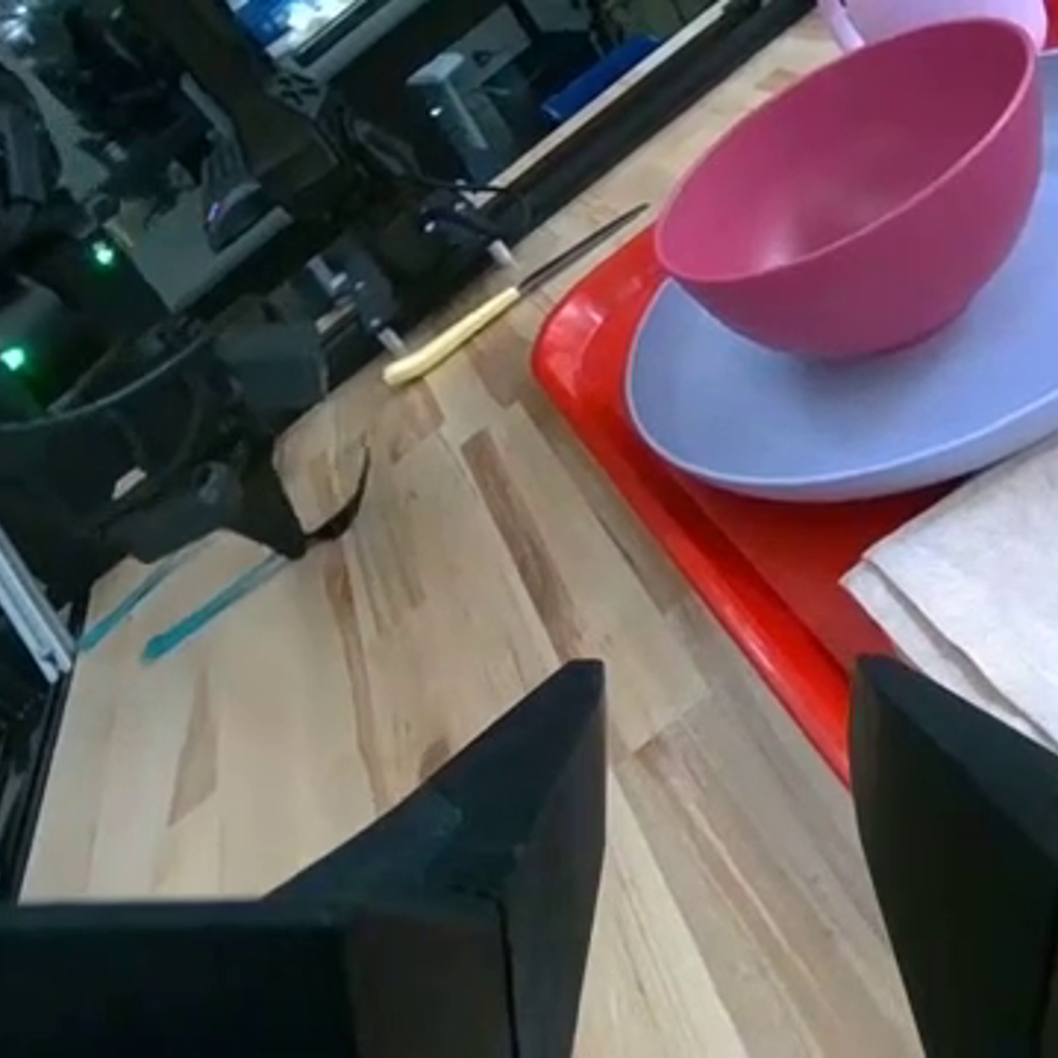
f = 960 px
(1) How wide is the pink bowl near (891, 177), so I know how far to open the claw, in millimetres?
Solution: 126 mm
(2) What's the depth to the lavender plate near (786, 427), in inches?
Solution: Close to 15.2 in.
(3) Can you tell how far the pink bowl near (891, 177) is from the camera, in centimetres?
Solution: I'd estimate 40.6 cm.
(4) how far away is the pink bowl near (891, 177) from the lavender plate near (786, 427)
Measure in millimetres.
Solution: I'd say 121 mm.
